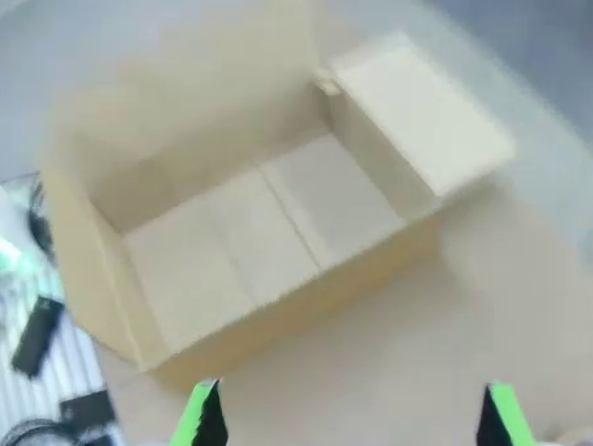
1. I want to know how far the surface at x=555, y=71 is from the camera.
1.98 m
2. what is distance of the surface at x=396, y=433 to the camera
0.46 m
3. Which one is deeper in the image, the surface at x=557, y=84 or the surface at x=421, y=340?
The surface at x=557, y=84
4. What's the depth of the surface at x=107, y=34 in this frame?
2.55 m
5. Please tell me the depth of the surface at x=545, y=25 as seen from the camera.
2.18 m
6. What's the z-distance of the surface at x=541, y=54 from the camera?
2.06 m
